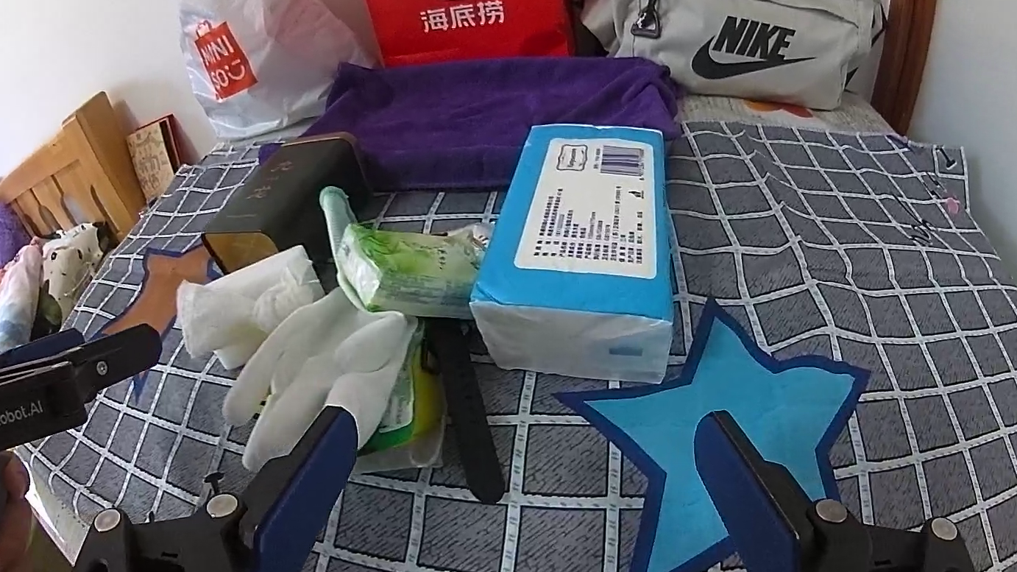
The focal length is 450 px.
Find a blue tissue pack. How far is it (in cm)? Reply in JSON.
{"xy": [571, 294], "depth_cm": 19.1}
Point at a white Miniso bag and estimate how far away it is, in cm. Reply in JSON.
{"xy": [264, 48], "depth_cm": 38.5}
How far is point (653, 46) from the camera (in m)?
0.417
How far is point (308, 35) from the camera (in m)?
0.414
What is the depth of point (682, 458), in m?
0.186
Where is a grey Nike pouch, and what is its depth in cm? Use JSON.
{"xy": [734, 22], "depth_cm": 37.2}
